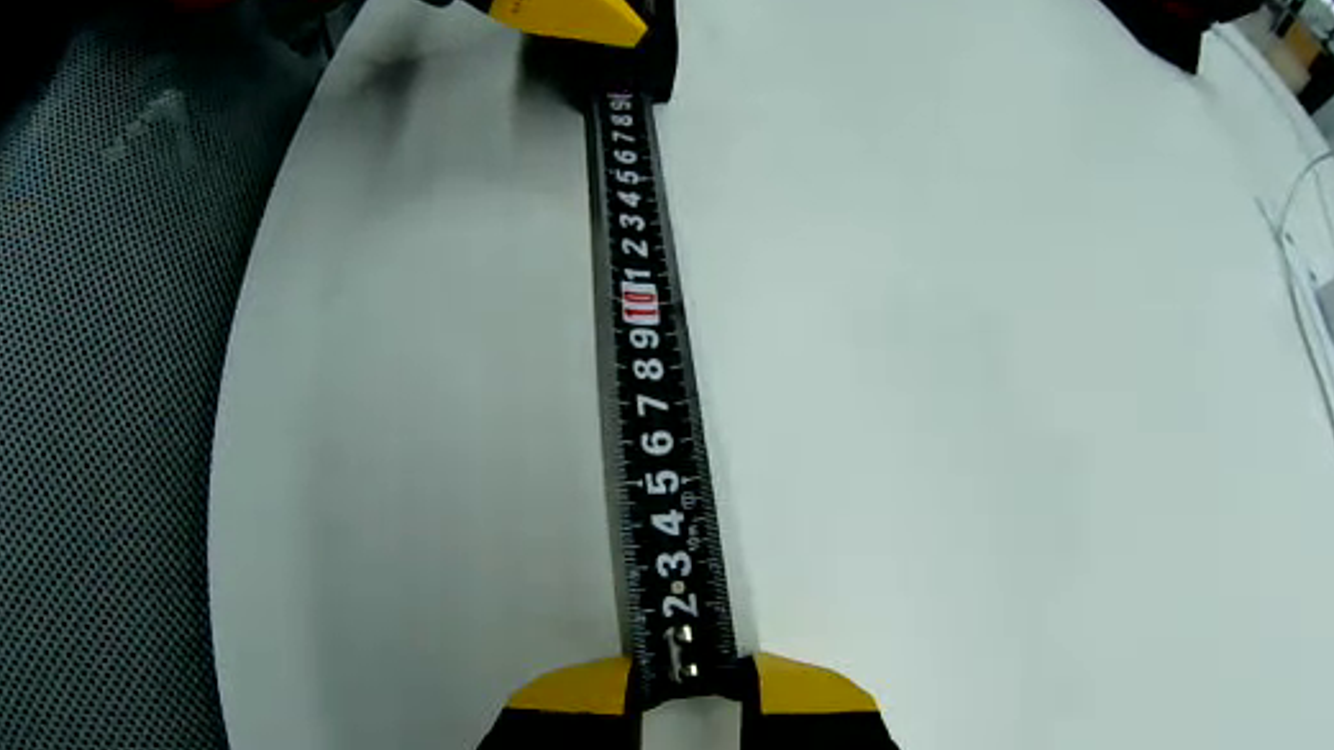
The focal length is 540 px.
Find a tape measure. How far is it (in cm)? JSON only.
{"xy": [661, 490], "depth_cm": 11.9}
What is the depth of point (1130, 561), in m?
0.124
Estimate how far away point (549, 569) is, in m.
0.130
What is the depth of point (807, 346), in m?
0.149
